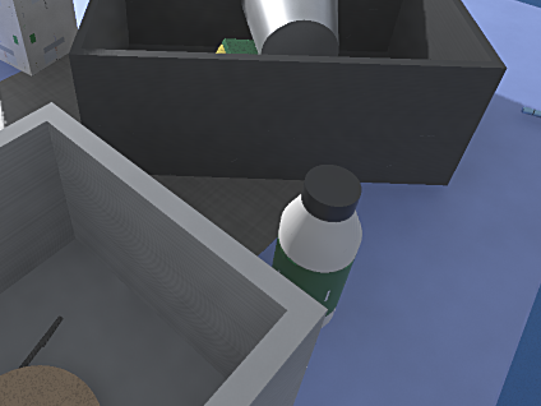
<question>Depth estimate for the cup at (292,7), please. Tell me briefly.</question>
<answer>Depth: 40.5cm.</answer>
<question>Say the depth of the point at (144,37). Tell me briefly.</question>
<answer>Close to 54.2cm.</answer>
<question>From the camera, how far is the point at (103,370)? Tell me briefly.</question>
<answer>32.4cm, roughly.</answer>
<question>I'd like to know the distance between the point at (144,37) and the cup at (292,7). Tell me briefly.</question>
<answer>Roughly 20.8cm.</answer>
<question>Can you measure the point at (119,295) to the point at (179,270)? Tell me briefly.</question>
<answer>~9.2cm</answer>
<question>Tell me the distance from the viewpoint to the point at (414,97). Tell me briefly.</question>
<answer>Approximately 38.6cm.</answer>
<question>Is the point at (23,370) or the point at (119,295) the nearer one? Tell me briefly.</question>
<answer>The point at (23,370) is in front.</answer>
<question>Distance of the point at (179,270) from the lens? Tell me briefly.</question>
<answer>That's 28.6cm.</answer>
